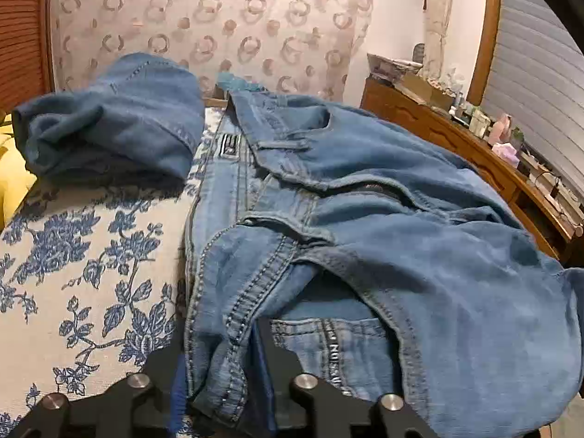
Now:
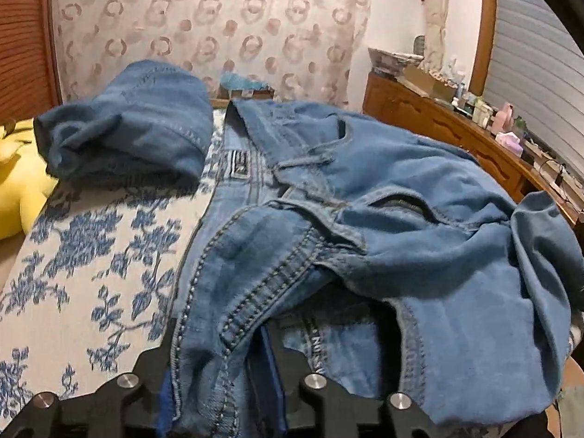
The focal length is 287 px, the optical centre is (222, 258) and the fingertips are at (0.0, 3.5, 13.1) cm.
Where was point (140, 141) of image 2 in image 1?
[123, 137]
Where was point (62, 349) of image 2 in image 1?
[27, 365]
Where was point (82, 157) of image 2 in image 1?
[60, 152]
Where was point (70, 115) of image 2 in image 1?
[51, 107]
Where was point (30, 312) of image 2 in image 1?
out of view
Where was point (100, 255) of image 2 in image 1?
[73, 261]
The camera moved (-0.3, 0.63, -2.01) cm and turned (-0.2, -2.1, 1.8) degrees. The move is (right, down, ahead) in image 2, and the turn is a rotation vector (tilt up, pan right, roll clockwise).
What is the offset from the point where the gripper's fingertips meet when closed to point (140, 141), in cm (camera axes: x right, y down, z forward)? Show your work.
Same point in image 1: (123, 137)
Lens distortion: too large to triangulate
Estimated depth ≈ 21.0 cm
Right of the camera ≈ -6.5 cm
Down from the camera ≈ -9.3 cm
Offset = (right, down, depth) - fingertips = (-6.5, -9.3, 21.0) - (0.0, 3.5, 13.1) = (-6.5, -12.8, 7.9) cm
Would closing now pinch that exact spot? no
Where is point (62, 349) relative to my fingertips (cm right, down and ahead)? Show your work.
Same point in image 1: (27, 365)
Lens distortion: too large to triangulate
Estimated depth ≈ 13.9 cm
Right of the camera ≈ -9.1 cm
Down from the camera ≈ 5.2 cm
Offset = (right, down, depth) - fingertips = (-9.1, 5.2, 13.9) - (0.0, 3.5, 13.1) = (-9.1, 1.7, 0.8) cm
Would closing now pinch that exact spot? no
